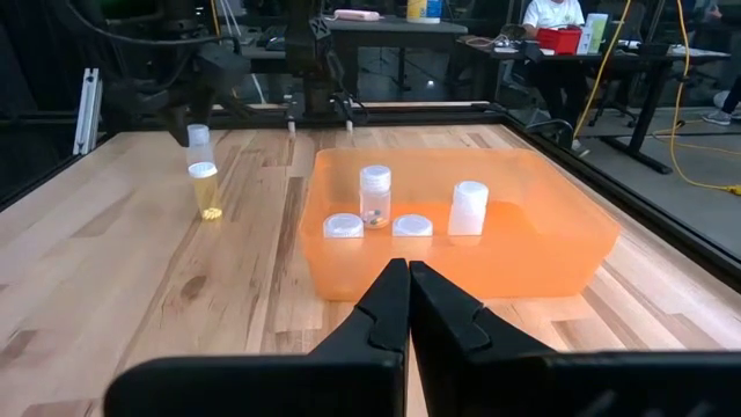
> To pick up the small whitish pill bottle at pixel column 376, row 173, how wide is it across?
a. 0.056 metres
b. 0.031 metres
b
